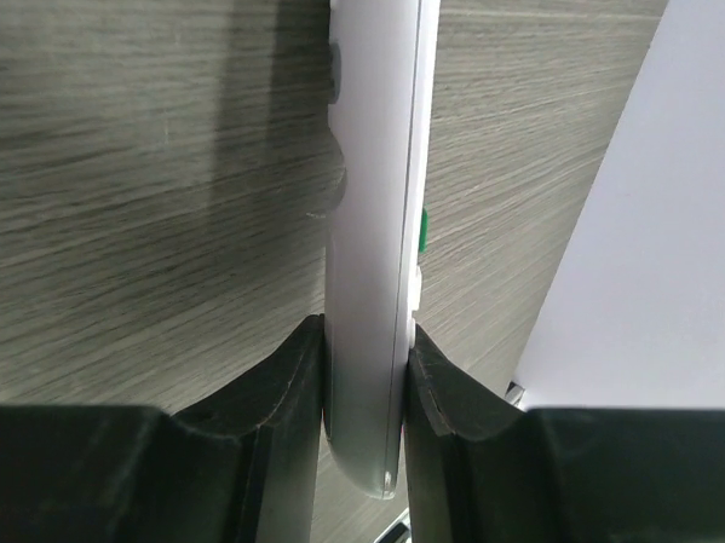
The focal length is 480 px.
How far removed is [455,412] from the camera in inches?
2.96

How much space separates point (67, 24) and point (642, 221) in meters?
0.40

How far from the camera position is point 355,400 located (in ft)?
0.36

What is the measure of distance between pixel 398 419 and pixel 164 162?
7.9cm

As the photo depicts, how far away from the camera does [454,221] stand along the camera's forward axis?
21.9cm

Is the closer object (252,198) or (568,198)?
(252,198)

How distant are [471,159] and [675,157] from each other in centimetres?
22.8

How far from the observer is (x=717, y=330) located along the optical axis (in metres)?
0.36

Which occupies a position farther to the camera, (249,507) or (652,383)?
(652,383)

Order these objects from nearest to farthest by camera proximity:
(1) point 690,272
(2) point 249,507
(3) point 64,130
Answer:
(2) point 249,507 → (3) point 64,130 → (1) point 690,272

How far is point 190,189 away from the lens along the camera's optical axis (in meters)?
0.11

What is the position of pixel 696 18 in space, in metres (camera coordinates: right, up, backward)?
(0.217, 0.164, -0.301)

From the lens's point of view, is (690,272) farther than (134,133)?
Yes

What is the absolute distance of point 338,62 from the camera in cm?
9.4

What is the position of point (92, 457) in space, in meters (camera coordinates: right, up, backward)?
(-0.018, -0.013, -0.032)

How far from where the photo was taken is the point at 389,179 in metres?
0.09

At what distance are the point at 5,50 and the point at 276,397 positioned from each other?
0.07 metres

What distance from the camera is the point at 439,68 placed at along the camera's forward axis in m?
0.16

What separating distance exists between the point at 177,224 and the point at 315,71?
2.05 inches

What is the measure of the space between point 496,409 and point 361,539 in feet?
1.07

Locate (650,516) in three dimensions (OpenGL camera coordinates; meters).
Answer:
(0.018, -0.016, -0.030)

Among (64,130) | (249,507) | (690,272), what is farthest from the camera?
(690,272)

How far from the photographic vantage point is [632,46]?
28.3cm
